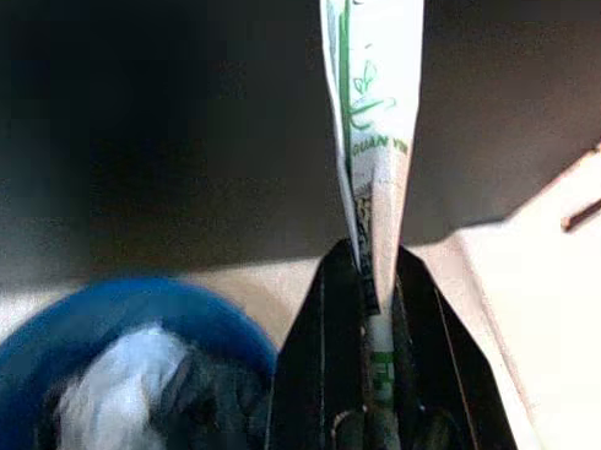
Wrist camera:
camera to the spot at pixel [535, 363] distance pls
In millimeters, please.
about 898 millimeters
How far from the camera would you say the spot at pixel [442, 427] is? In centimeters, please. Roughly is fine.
about 7 centimeters
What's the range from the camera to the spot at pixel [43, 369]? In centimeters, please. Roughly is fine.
about 56 centimeters
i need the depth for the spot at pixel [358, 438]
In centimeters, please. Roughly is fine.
about 7 centimeters
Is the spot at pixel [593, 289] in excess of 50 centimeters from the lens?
yep
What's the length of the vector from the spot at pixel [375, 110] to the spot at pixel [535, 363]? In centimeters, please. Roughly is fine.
about 95 centimeters
